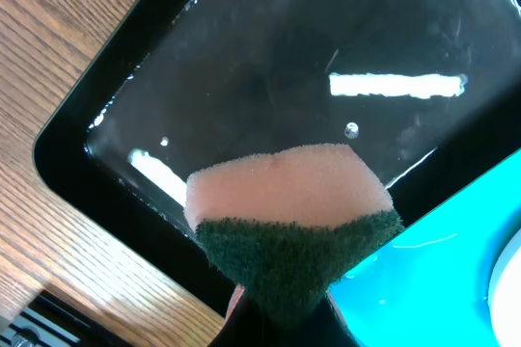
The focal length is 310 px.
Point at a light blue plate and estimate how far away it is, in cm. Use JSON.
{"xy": [411, 297], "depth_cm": 25.5}
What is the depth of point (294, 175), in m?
0.078
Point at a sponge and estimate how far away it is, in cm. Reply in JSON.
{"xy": [291, 215], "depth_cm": 6.8}
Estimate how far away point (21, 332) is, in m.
0.259
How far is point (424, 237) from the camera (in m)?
0.233
